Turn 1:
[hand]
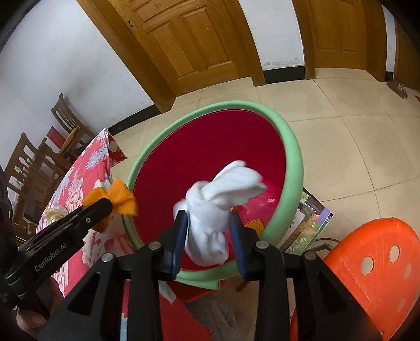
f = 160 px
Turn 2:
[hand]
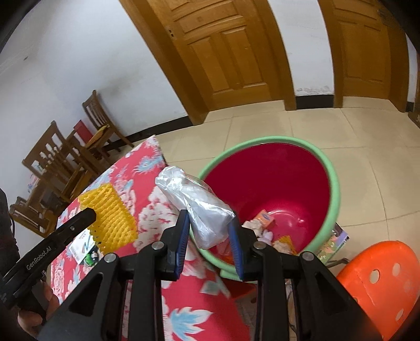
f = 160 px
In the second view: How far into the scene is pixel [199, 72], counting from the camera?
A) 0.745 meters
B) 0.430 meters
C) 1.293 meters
C
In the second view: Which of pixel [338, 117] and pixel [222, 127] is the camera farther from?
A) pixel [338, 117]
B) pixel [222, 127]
B
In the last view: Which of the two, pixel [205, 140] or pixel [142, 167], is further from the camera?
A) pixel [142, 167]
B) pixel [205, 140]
B
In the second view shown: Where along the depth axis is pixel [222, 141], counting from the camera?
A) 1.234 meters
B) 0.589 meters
A
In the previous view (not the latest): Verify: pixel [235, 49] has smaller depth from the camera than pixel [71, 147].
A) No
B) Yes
B
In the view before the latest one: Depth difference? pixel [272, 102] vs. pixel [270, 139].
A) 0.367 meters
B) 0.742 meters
B
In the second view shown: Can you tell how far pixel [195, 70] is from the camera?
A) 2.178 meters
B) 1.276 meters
B
